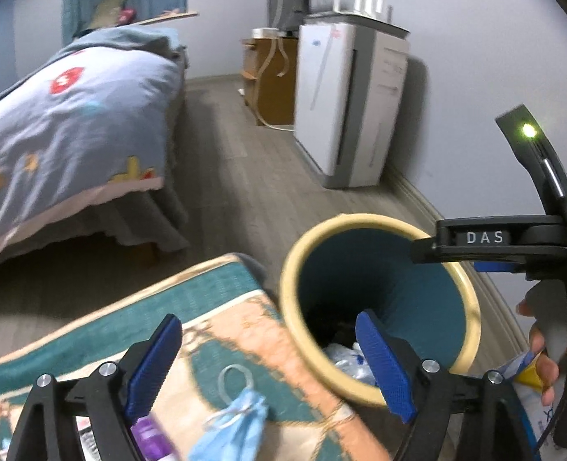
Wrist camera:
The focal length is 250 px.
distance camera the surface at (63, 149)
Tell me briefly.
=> The surface at (63, 149) sits about 0.28 meters away.
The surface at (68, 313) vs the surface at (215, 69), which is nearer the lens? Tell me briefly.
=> The nearer one is the surface at (68, 313).
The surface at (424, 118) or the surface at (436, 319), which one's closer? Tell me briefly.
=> The surface at (436, 319) is nearer.
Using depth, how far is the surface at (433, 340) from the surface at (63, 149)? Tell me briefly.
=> Straight line: 0.66 meters.
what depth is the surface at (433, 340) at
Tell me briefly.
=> Roughly 0.30 meters.
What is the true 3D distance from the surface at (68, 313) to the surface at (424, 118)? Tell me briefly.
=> ~1.19 meters
